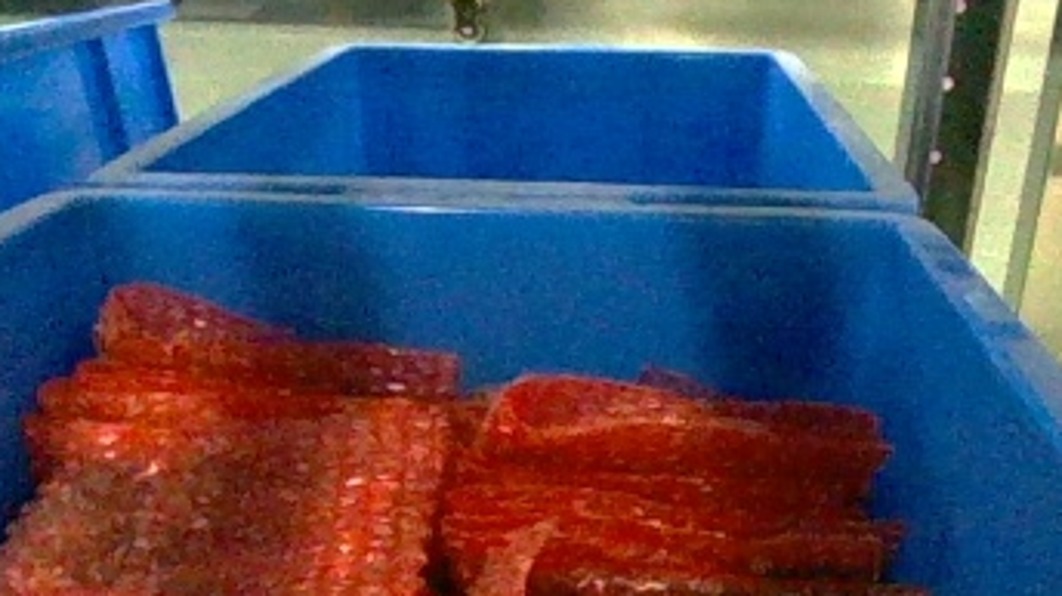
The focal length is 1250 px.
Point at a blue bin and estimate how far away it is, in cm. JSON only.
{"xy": [412, 121], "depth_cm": 94.6}
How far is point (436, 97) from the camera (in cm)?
93.6
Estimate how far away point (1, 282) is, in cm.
42.7
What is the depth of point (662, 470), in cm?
41.3
